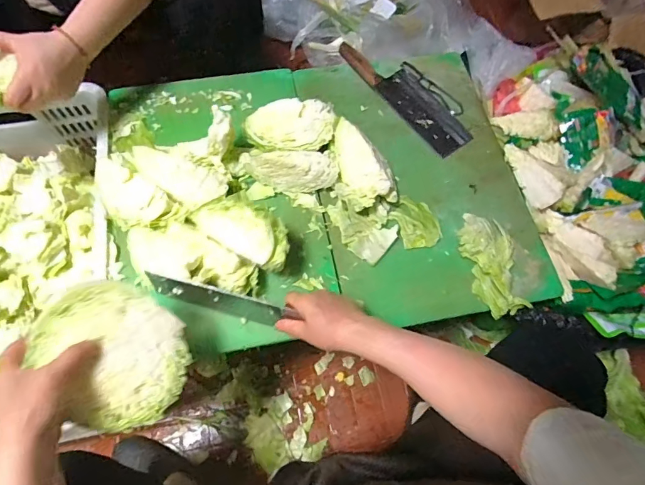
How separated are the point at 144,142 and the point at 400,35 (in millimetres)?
684

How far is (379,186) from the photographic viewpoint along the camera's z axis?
2.215ft

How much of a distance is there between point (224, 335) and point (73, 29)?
525mm

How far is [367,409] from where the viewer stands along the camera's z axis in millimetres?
862

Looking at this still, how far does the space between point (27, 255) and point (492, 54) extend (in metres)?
0.978

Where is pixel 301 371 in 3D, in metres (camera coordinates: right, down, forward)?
(-0.046, 0.284, 0.895)

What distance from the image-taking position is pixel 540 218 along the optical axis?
0.768m

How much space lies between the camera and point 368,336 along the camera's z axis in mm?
466

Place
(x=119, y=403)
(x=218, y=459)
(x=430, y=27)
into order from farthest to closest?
(x=430, y=27), (x=218, y=459), (x=119, y=403)

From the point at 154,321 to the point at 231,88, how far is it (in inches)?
20.11

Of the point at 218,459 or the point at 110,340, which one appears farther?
the point at 218,459

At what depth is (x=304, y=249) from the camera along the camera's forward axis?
67.3 cm

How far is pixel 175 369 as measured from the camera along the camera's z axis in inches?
19.62

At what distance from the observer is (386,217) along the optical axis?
2.287ft

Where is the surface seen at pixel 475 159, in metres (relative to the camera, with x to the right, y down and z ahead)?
(0.283, -0.153, 0.753)

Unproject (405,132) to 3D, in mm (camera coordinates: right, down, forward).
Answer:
(159, -211, 785)

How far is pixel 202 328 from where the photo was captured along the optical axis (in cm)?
62.9

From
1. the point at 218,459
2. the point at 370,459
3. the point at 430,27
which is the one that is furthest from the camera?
the point at 430,27

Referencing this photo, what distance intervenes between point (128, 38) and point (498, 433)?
98.0cm

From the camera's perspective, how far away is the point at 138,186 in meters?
0.641

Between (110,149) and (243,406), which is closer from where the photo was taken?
(110,149)

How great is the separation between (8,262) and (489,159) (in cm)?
88.7

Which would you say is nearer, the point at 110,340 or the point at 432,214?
the point at 110,340
